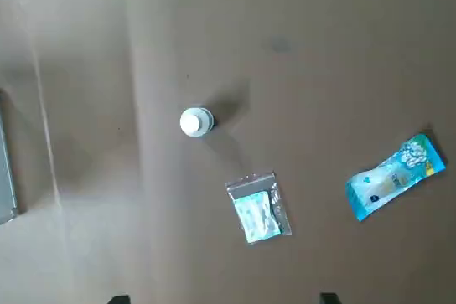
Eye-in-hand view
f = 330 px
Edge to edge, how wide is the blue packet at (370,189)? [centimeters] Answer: 6.5
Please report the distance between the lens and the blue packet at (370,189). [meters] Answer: 0.578
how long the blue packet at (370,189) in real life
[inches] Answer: 6.7
